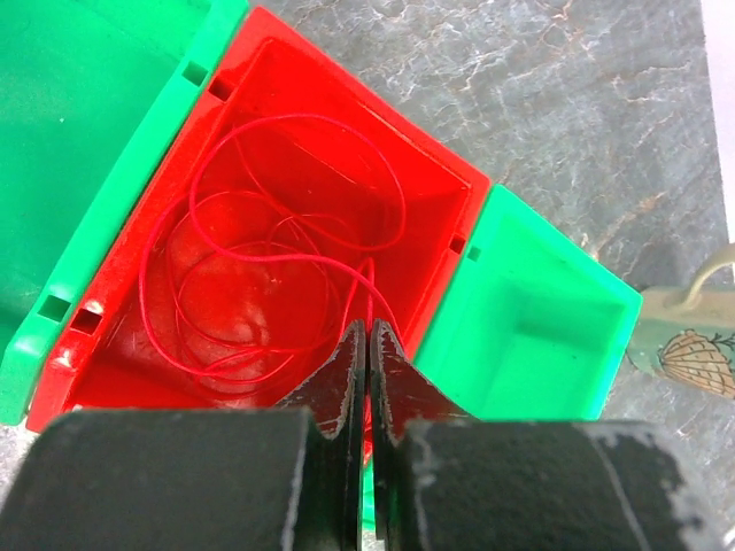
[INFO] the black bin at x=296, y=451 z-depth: no black bin visible
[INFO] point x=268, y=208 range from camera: 0.238 metres
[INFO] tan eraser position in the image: not found
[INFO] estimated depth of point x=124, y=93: 0.209 metres
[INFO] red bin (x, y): x=455, y=200
